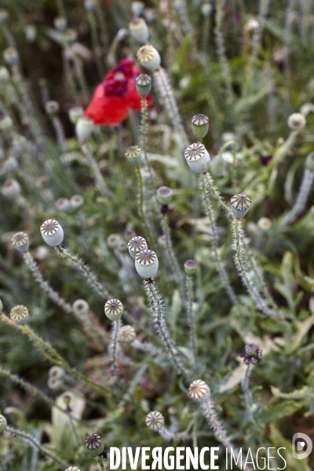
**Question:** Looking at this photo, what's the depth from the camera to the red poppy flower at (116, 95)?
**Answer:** 0.569 meters

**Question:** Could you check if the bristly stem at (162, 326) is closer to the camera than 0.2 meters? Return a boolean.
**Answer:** False

